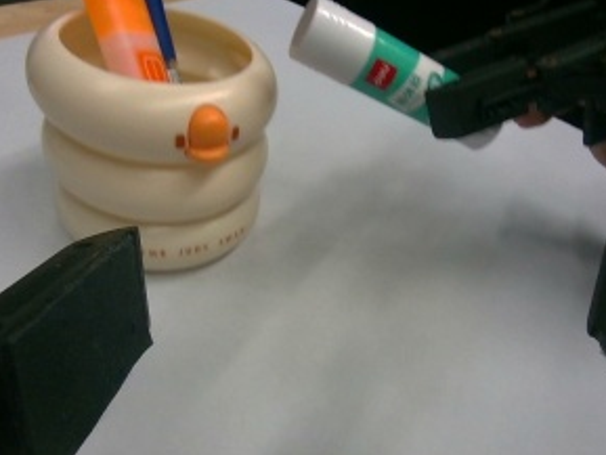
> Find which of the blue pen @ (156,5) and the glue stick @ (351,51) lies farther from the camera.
the blue pen
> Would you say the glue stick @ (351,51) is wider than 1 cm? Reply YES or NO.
YES
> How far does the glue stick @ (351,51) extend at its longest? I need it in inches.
2.3 in
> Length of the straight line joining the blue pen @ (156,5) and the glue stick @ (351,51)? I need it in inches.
4.0 in
